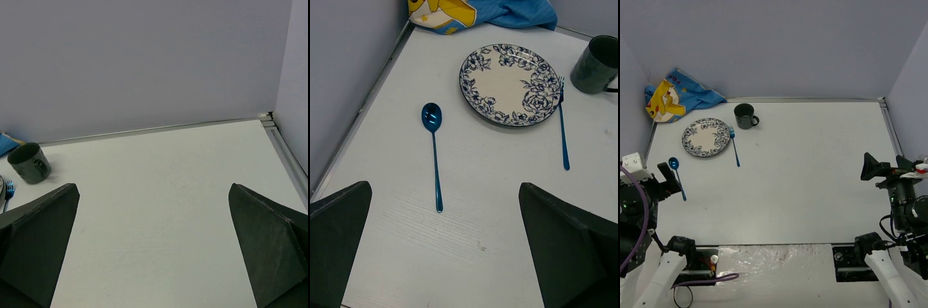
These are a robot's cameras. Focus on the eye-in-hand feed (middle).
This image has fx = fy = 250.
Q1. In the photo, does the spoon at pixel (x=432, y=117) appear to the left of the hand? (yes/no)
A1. Yes.

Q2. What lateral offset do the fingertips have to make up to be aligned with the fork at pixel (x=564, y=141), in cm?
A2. 22.3cm right.

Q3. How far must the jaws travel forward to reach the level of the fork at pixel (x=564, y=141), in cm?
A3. About 26.1cm.

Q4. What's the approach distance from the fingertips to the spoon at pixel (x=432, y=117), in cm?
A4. About 27.8cm.

